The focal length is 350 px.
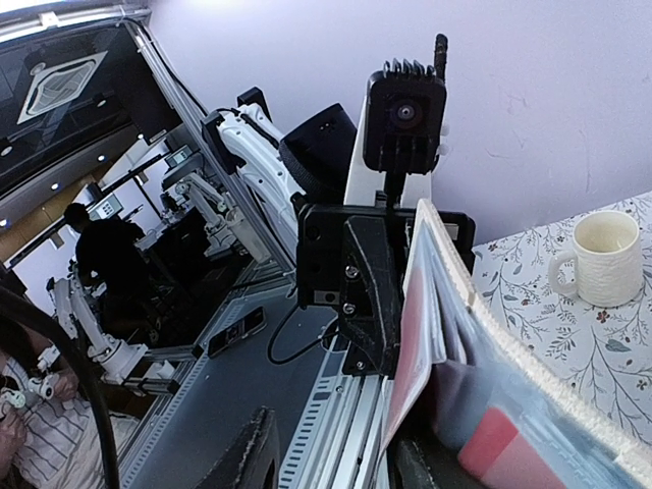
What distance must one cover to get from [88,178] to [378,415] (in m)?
4.601

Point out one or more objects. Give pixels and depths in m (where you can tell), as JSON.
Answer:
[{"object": "cream mug", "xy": [605, 260], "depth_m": 0.303}, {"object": "card", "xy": [420, 346]}]

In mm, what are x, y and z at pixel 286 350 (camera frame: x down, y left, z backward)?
(200, 76, -618)

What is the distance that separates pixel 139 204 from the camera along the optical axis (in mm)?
3315

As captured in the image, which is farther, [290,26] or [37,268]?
[37,268]

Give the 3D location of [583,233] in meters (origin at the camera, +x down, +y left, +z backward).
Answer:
(-0.011, -0.323, -0.357)

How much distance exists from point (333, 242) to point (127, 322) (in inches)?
117.35

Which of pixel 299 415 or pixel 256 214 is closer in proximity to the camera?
pixel 299 415

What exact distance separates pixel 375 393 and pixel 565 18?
2.109ft

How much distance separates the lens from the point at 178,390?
67.7 centimetres

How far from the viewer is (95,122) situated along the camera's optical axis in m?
4.032

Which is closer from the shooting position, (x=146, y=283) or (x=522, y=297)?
(x=522, y=297)

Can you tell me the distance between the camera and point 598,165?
0.487 m

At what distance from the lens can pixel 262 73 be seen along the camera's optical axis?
0.590 meters

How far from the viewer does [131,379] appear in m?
0.789

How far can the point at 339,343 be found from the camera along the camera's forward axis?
562 mm

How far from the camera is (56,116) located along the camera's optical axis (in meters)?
3.399

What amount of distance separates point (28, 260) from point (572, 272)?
3.532 metres
